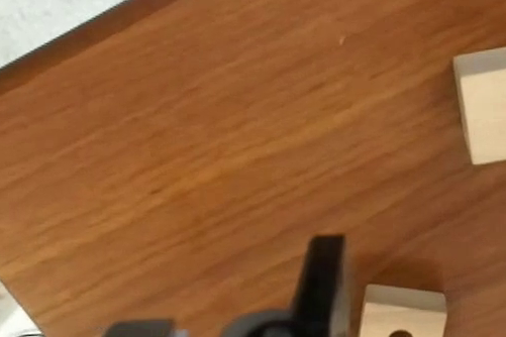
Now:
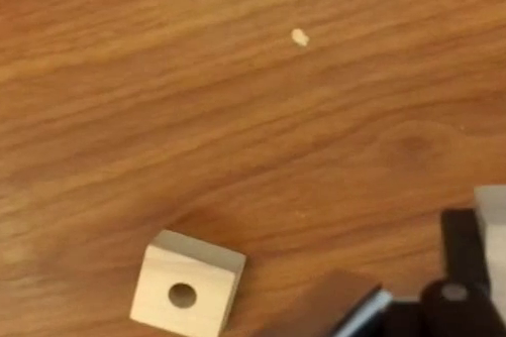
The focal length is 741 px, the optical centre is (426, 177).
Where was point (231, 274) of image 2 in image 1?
[442, 315]
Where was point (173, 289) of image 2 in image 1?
out of view
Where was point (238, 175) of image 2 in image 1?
[429, 224]
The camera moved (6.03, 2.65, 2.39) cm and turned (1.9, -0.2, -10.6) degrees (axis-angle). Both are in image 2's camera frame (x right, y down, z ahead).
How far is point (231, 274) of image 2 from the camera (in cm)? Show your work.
Match in image 1: (442, 315)
Lens distortion: small
Corrected for the turn = (442, 315) rotated by (-1.9, 0.2, 10.6) degrees = (417, 341)
Parallax in x = 417 - 231 = 186 px
Pixels from centre = 417 - 426 = -9 px
Depth = (focal length * move right - pixels from centre * move ahead) / parallax = (741 * 6.03 - (-9) * 2.39) / 186 = (4468.23 - (-21.51)) / 186 = 4489.74 / 186 = 24.1 cm
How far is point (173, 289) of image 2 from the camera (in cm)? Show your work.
Match in image 1: out of view, so can't triangulate
Estimated depth ≈ 24.7 cm
